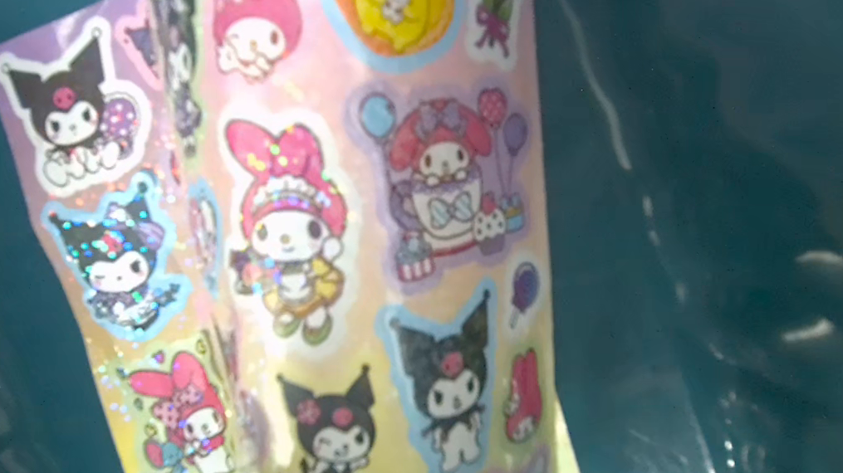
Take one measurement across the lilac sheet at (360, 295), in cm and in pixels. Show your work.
Real size ≈ 9.3 cm
Opposite edges: (77, 323), (548, 277)
Apparent size = √((548 − 77)² + (323 − 277)²) = 473 px
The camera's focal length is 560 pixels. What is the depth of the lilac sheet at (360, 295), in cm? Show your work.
Depth = focal length × real size ÷ apparent size = 560 × 9.3 ÷ 473 = 11.0 cm
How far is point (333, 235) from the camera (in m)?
0.079
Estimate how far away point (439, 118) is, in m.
0.083
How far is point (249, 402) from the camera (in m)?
0.086
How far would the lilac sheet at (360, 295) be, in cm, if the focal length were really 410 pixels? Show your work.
Depth = focal length × real size ÷ apparent size = 410 × 9.3 ÷ 473 = 8.1 cm
